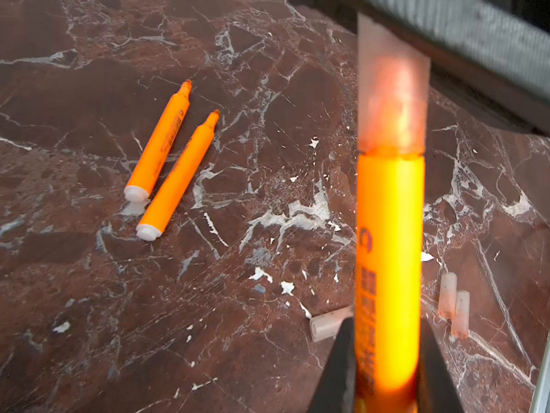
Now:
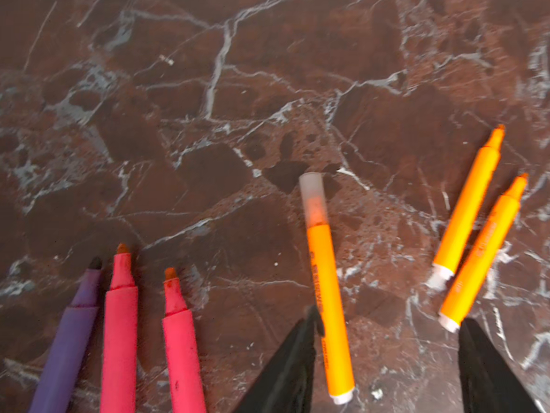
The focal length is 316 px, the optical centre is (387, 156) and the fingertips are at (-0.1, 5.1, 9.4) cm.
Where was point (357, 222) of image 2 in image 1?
[15, 180]
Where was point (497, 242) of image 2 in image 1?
[194, 158]
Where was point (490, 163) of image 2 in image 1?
[179, 105]
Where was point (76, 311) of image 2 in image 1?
out of view
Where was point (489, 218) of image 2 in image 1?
[186, 145]
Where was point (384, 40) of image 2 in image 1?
[42, 26]
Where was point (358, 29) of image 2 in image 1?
[2, 17]
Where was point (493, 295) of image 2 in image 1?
[201, 204]
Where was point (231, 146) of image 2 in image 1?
out of view
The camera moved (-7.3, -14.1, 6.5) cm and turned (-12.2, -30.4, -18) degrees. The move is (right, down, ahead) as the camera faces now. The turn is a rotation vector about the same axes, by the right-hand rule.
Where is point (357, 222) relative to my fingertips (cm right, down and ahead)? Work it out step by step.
Same point in image 1: (15, 180)
Lens distortion: small
Corrected for the turn = (15, 180) rotated by (12.2, 30.4, 18) degrees = (285, 54)
Disparity in y = 54 - 222 = -168 px
Pixels from centre = 54 - 156 = -102 px
Depth = (focal length * move down - pixels from centre * move ahead) / disparity = (316 * (-14.1) - (-102) * 6.5) / (-168) = (-4455.6 - (-663)) / (-168) = -3792.6 / (-168) = 22.6 cm
Right of the camera ~ -2.2 cm
Down from the camera ~ 4.4 cm
Offset = (right, down, depth) - fingertips = (-2.2, 4.4, 22.6) - (-0.1, 5.1, 9.4) = (-2.1, -0.7, 13.2) cm
Between the fingers? no
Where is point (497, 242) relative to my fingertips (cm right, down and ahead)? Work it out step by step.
Same point in image 1: (194, 158)
Lens distortion: small
Corrected for the turn = (194, 158) rotated by (12.2, 30.4, 18) degrees = (394, 65)
Disparity in y = 65 - 242 = -177 px
Pixels from centre = 65 - 156 = -91 px
Depth = (focal length * move down - pixels from centre * move ahead) / disparity = (316 * (-14.1) - (-91) * 6.5) / (-177) = (-4455.6 - (-591.5)) / (-177) = -3864.1 / (-177) = 21.8 cm
Right of the camera ~ 7.6 cm
Down from the camera ~ 5.6 cm
Offset = (right, down, depth) - fingertips = (7.6, 5.6, 21.8) - (-0.1, 5.1, 9.4) = (7.7, 0.5, 12.4) cm
Between the fingers? no
